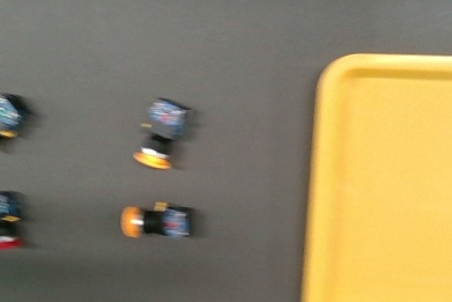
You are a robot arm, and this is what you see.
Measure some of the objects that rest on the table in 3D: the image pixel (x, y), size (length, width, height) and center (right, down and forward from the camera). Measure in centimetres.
- small toy figure: [168, 118]; [7.9, 4.3, 3.0]; [-7.3, -2.0, 54.3] cm
- small toy figure: [168, 220]; [9.9, 3.8, 3.1]; [-9.0, 8.7, 56.3] cm

